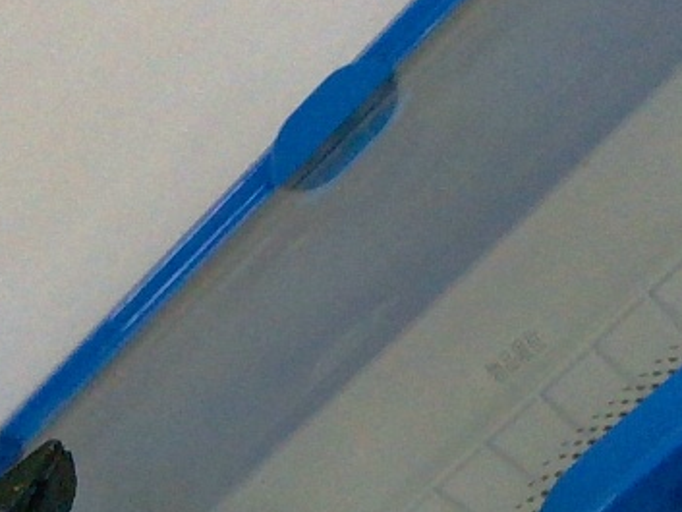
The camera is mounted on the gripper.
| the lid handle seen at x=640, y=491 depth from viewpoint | 10 cm. |
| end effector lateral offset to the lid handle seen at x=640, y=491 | 3 cm right. |
